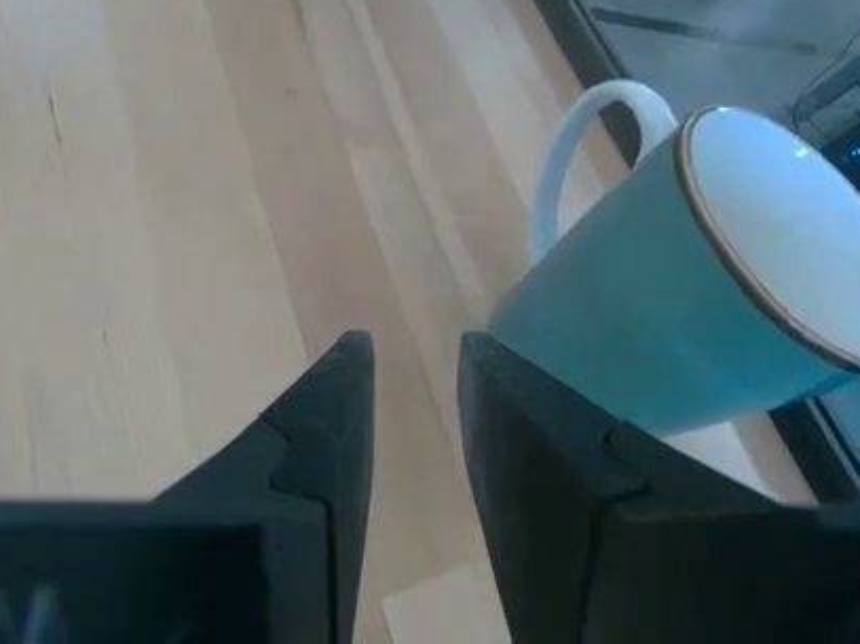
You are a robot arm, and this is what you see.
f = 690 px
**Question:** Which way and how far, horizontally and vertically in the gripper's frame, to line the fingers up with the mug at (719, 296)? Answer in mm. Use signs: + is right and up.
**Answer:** [+95, -22]

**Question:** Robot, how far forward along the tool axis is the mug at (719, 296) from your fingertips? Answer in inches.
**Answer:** 3.3

